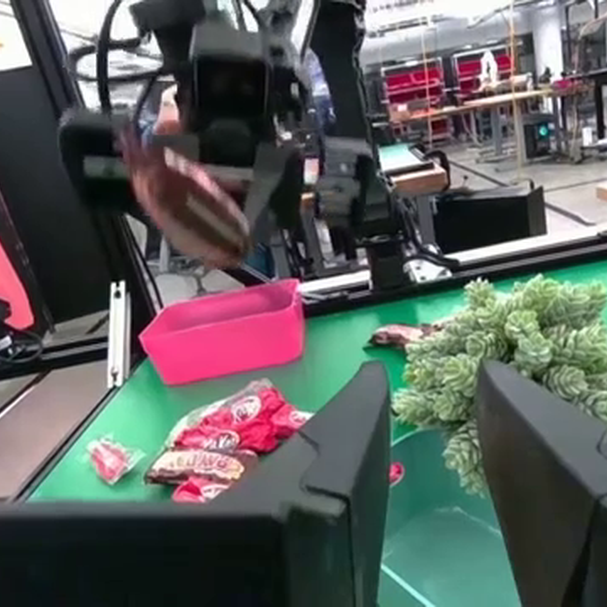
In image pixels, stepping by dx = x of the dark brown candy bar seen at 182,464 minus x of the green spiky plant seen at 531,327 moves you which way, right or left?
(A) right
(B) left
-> (B) left
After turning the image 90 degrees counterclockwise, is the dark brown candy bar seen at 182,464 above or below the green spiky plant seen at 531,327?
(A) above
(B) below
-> (B) below
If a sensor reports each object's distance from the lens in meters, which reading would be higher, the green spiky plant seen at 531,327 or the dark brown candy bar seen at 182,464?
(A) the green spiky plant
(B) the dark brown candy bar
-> (B) the dark brown candy bar
